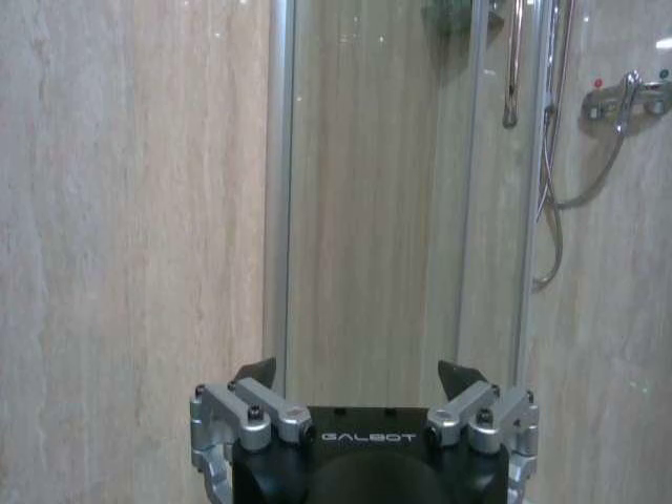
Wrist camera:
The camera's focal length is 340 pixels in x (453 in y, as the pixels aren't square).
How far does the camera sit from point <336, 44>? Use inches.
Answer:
Looks like 22.7 in.
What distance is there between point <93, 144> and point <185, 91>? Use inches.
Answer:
About 5.4 in apart.
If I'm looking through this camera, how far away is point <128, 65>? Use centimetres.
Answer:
Somewhere near 44.9 cm.
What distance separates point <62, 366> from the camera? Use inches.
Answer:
I'd say 16.7 in.
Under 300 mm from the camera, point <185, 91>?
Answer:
nope
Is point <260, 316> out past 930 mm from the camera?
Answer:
nope
